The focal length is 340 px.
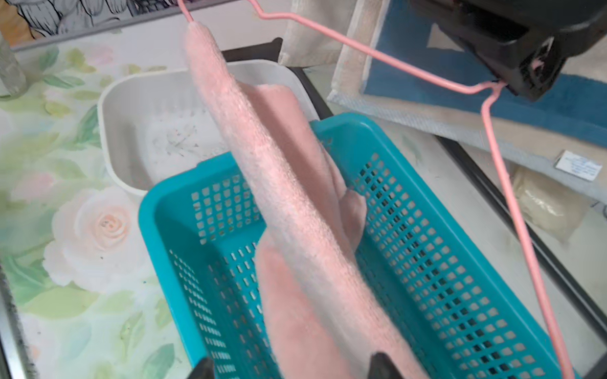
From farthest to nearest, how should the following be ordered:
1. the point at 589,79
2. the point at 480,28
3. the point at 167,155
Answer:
1. the point at 167,155
2. the point at 589,79
3. the point at 480,28

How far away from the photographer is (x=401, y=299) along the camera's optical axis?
398 mm

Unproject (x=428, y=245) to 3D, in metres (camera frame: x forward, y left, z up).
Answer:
(0.359, -0.127, -0.053)

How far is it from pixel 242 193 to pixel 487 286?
24.3 centimetres

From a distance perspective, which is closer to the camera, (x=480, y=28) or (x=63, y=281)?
(x=480, y=28)

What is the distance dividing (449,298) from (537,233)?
9.50 inches

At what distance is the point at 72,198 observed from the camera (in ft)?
1.227

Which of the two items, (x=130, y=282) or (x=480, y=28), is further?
(x=130, y=282)

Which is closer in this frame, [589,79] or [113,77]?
[589,79]

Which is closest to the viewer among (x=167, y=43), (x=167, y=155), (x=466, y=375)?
(x=466, y=375)

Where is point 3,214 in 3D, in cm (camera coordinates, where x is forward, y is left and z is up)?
(35.1, 31.6, -2.4)

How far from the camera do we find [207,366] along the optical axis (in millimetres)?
89

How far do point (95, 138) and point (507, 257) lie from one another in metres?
0.550

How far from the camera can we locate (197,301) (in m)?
0.299

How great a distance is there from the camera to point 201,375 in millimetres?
84

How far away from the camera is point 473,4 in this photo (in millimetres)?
141

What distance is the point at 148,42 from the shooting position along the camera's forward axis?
51.3 cm

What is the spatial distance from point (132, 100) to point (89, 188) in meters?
0.111

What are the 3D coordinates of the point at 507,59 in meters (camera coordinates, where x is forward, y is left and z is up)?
(0.142, -0.083, 0.050)

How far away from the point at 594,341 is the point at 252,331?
0.416m

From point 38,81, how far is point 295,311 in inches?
16.90

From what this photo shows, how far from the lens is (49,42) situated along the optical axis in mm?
474

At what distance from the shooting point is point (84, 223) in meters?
0.364
